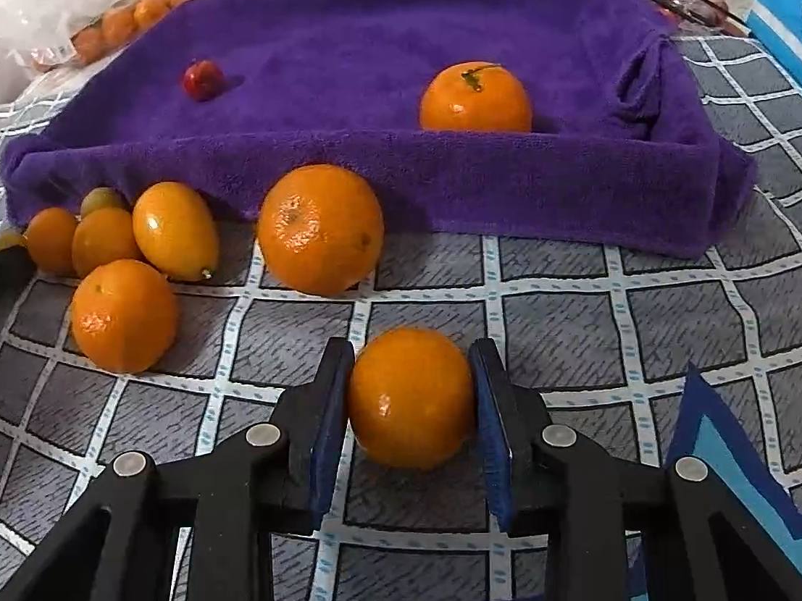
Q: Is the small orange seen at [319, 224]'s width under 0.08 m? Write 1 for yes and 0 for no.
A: 1
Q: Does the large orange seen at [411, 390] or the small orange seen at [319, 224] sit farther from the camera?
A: The small orange
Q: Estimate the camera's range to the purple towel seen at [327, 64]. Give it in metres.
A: 0.246 m
